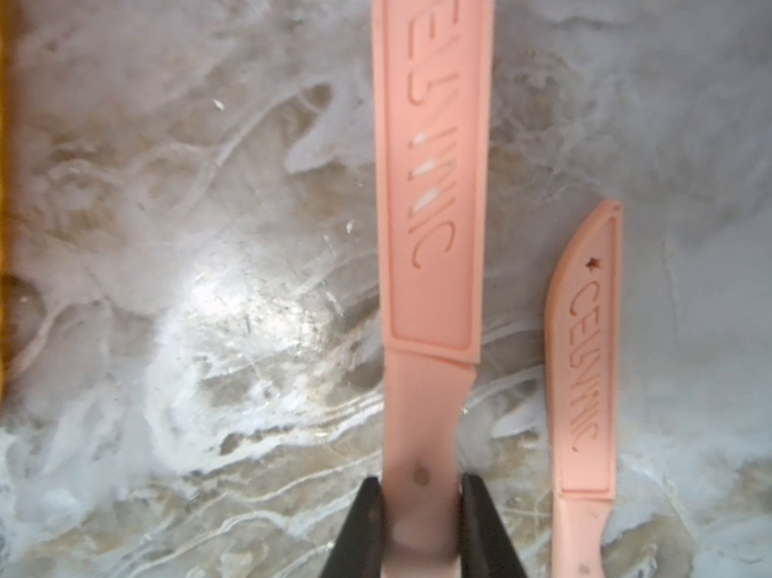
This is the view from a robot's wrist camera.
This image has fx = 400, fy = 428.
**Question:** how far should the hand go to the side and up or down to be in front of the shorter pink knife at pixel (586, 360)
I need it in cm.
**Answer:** Right 4.5 centimeters / up 1.6 centimeters

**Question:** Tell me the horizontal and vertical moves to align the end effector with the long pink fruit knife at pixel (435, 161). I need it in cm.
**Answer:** Right 0.1 centimeters / up 7.2 centimeters

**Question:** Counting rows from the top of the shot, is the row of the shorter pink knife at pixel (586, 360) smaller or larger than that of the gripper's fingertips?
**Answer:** Smaller

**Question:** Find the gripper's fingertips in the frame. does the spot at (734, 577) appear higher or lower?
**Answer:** Lower

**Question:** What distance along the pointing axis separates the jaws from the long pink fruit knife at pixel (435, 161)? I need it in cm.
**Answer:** 1.0 centimeters

